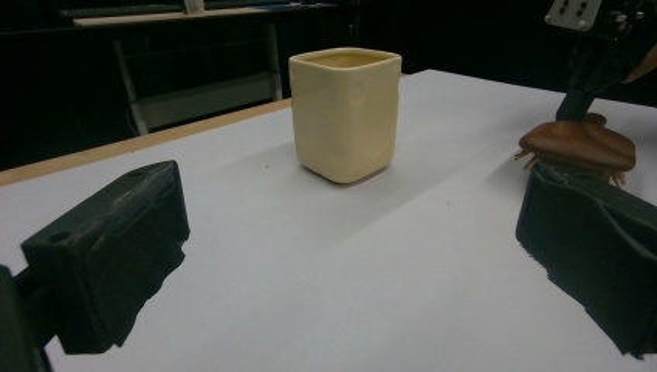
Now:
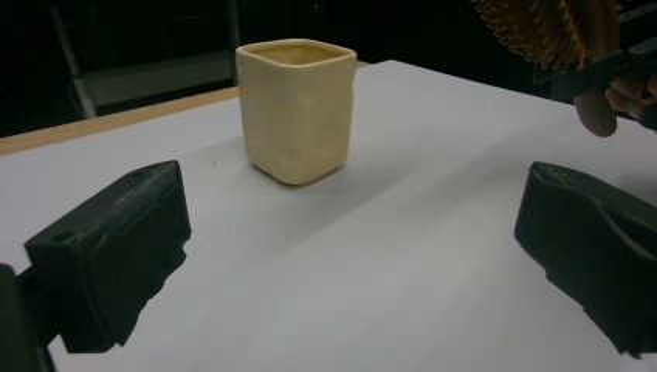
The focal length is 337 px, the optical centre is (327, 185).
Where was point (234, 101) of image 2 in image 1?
[281, 112]
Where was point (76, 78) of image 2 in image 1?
[133, 103]
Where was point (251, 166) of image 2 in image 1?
[302, 167]
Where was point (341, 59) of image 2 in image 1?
[387, 62]
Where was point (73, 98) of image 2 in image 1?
[130, 122]
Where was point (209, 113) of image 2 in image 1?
[259, 124]
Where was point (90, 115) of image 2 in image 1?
[144, 134]
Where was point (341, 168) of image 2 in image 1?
[388, 167]
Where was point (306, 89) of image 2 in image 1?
[355, 90]
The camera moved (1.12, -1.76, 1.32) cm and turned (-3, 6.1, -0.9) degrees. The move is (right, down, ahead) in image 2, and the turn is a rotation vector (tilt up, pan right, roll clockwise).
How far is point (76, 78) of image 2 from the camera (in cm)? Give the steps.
Match in image 1: (133, 103)
Lens distortion: small
Without the rotation = (133, 103) rotated by (3, -6.1, 0.9) degrees = (80, 74)
Parallax in x = 80 - 76 = 4 px, too small to triangulate
Depth ≈ 133.1 cm
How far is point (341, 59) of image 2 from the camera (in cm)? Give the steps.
Match in image 1: (387, 62)
Lens distortion: small
Without the rotation = (387, 62) rotated by (3, -6.1, 0.9) degrees = (353, 44)
Parallax in y = 44 - 59 = -15 px
Pixels from centre = 44 - 185 = -141 px
Depth = (focal length × move down - pixels from centre × move ahead) / parallax = (337 × (-1.76) - (-141) × 1.32) / (-15) = (-593.12 - (-186.12)) / (-15) = -407 / (-15) = 27.1 cm
